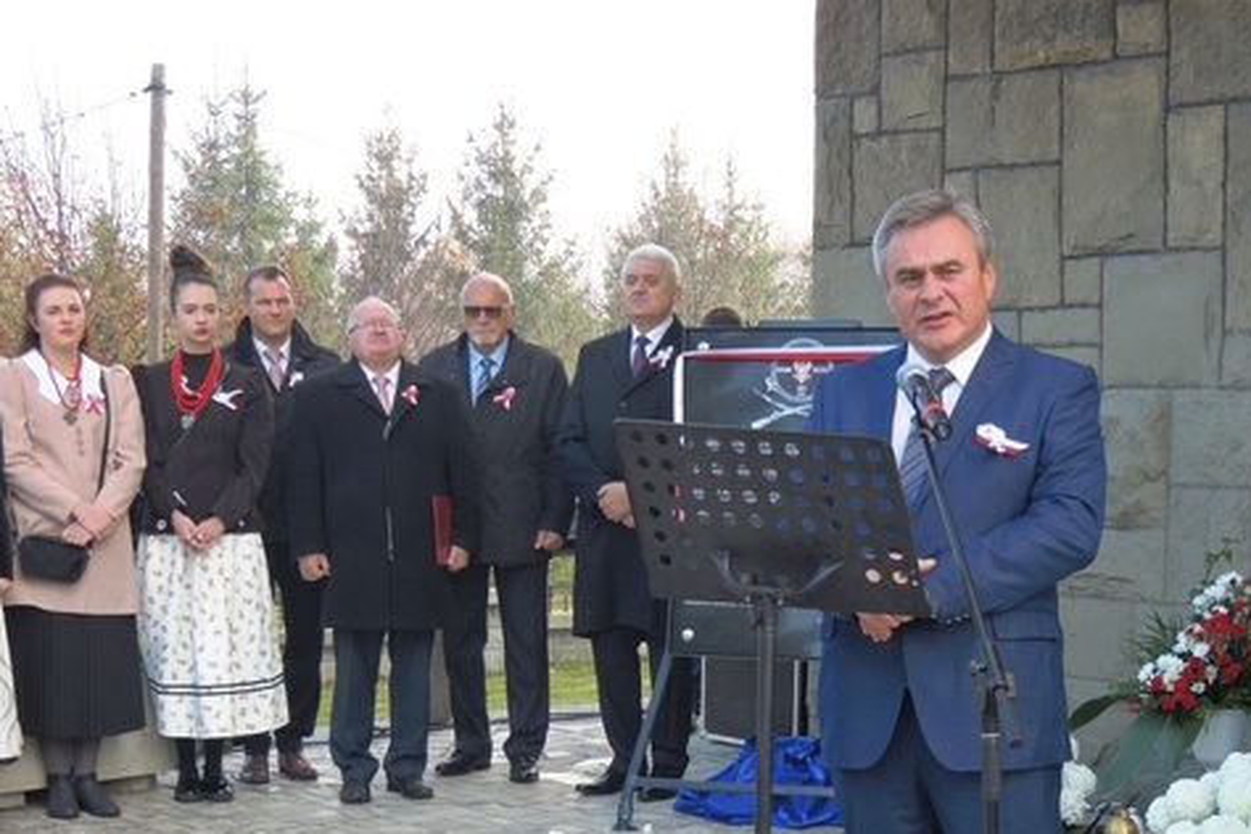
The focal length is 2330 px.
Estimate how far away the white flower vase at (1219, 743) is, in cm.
725.0
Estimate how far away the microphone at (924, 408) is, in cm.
368.8
